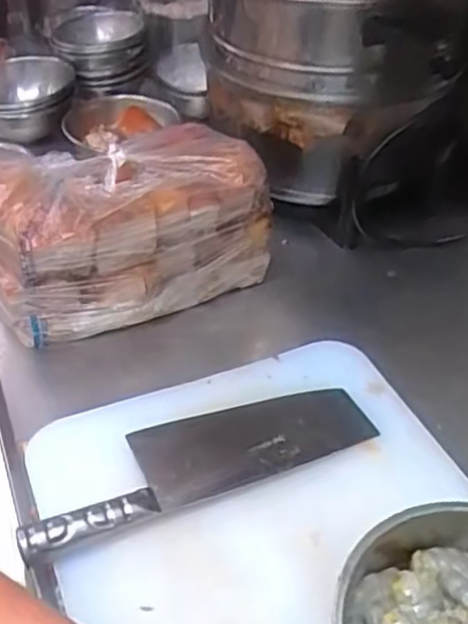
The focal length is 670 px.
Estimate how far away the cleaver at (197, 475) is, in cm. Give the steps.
Opposite edges: (18, 529), (362, 409)
Actual size ≈ 31.2 cm
Size in pixels = √((362 - 18)² + (529 - 409)²) = 364 px
Depth = focal length × actual size / size in pixels = 670 × 31.2 / 364 = 57.4 cm
